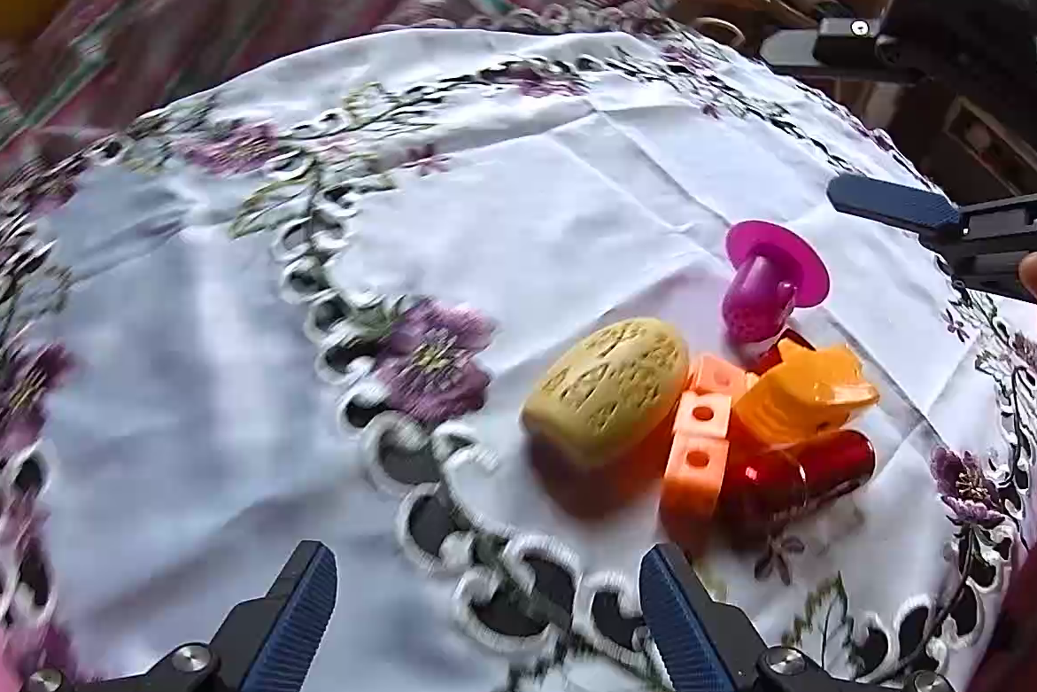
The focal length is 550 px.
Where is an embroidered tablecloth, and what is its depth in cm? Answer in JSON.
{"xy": [580, 174], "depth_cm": 30.2}
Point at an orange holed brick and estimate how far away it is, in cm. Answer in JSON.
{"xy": [704, 440], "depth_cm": 17.7}
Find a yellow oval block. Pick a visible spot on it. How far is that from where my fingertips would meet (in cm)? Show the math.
Where the fingertips would meet: pixel (484, 545), depth ≈ 13.1 cm
Yellow oval block: pixel (607, 392), depth ≈ 18.1 cm
Forward = object depth − fingertip depth = 18.1 − 13.1 = 5.0 cm
Right of the fingertips ≈ 4.1 cm
Down from the fingertips ≈ -3.9 cm
Total distance = √(forward² + right² + down²) = √(5.0² + 4.1² + (-3.9)²) = 7.6 cm
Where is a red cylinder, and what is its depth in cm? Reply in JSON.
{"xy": [801, 476], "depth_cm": 16.5}
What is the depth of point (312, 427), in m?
0.190
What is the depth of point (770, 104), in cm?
42.7
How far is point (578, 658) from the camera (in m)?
0.151
